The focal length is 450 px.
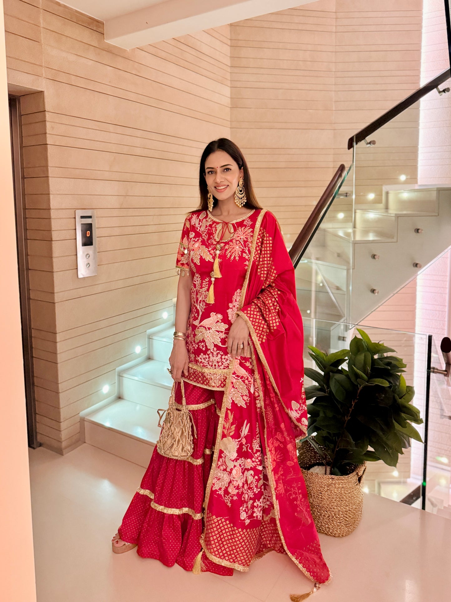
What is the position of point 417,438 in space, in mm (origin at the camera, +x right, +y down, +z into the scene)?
(821, 587, 1915)

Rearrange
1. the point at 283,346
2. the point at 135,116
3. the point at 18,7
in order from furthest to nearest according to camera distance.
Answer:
the point at 135,116
the point at 18,7
the point at 283,346

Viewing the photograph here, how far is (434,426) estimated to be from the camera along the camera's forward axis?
8.31 ft

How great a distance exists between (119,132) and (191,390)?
1.94 m

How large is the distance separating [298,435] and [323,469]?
44 cm

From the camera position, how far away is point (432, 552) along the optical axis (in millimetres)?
1968

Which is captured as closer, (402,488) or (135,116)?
(402,488)

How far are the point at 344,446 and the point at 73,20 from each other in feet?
8.87

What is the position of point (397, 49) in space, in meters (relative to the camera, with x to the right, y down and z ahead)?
(1.76, -2.58, 4.60)

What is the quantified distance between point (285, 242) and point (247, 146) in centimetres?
106

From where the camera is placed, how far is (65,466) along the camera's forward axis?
2.65 meters

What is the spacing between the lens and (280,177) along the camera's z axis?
462 centimetres

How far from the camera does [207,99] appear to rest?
404 centimetres

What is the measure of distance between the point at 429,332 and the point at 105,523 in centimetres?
437

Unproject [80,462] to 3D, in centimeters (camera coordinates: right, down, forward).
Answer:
(-87, 97, 270)

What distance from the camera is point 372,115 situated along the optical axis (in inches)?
182

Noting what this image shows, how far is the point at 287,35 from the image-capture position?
4.48 metres

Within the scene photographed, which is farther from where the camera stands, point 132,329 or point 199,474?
point 132,329

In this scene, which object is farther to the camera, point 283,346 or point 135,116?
point 135,116

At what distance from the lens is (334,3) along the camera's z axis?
15.0 ft

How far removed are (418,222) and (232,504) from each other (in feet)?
8.53

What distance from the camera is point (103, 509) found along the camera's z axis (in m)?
2.26

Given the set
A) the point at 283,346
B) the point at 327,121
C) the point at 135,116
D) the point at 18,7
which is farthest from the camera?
the point at 327,121
